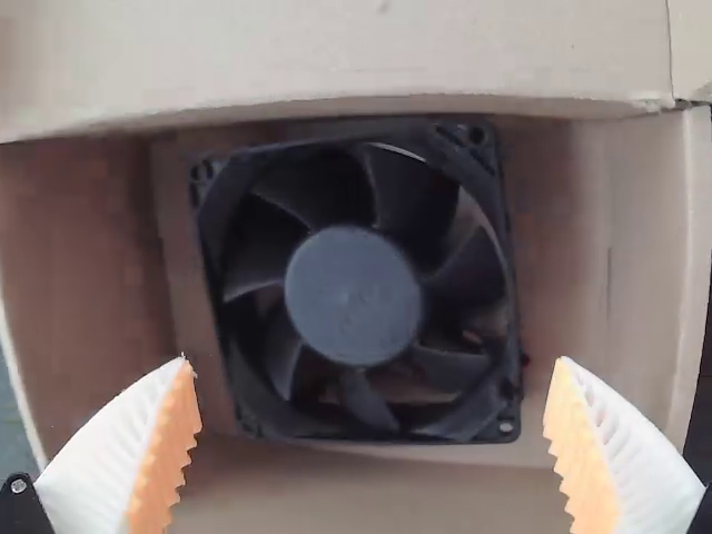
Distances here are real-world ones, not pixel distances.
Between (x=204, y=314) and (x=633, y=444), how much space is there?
6.54 inches

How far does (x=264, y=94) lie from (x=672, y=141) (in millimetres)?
79

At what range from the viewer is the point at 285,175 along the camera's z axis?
0.605 feet

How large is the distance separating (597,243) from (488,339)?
0.048 meters

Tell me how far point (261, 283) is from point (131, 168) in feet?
0.225

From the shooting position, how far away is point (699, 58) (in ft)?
0.279

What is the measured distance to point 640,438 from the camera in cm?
10.5

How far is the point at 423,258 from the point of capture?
181mm

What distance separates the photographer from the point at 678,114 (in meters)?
0.097

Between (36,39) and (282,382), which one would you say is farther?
(282,382)

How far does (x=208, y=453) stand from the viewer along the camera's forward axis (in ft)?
0.730

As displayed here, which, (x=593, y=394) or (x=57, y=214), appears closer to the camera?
(x=593, y=394)

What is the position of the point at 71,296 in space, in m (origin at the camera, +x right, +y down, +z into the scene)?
(-0.092, 0.005, 0.173)

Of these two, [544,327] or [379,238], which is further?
[544,327]

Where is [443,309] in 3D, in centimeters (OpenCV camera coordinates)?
(2.4, 0.9, 18.4)

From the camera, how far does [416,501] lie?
0.197 m

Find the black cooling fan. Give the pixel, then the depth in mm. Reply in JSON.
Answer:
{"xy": [356, 287], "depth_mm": 182}

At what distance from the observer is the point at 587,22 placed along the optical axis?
0.090m
